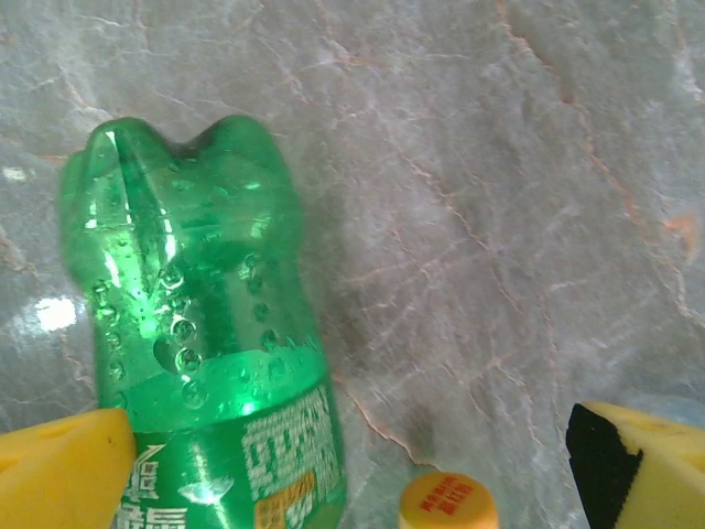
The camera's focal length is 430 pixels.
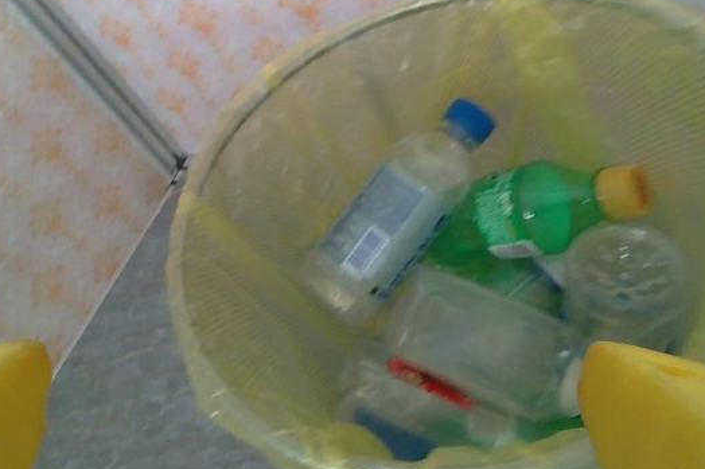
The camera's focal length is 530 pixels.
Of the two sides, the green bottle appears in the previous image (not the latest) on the left.
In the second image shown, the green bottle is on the right.
